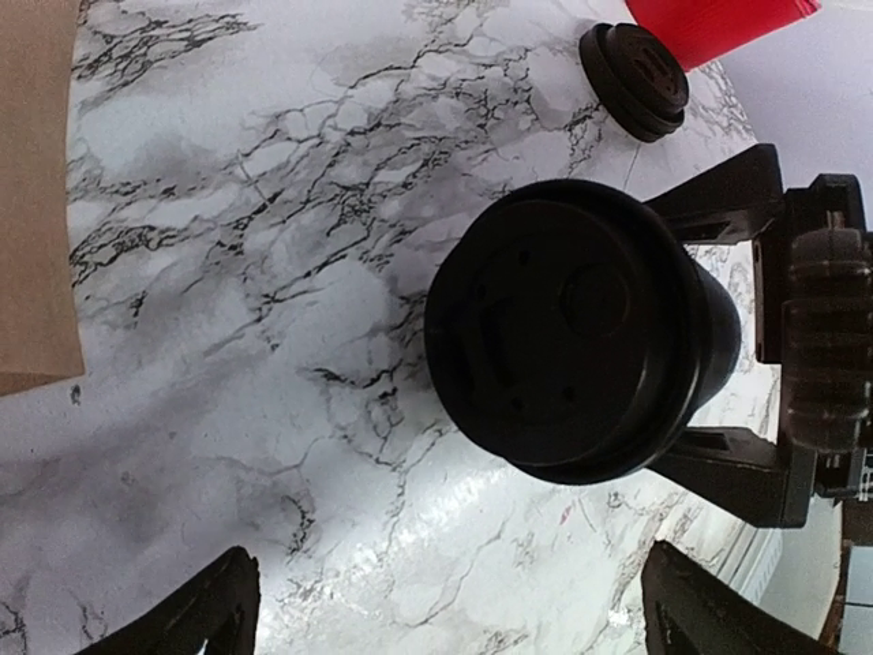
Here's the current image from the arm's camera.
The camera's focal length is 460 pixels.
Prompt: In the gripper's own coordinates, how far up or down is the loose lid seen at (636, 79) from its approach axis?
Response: Up: 0.131 m.

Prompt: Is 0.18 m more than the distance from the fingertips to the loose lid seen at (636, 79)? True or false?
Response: False.

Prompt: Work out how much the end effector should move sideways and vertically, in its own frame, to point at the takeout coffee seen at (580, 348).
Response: Right: 0.032 m, then up: 0.040 m.

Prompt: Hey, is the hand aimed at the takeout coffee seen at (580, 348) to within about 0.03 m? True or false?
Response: False.

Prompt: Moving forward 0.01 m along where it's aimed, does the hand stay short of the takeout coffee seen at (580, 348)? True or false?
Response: True.

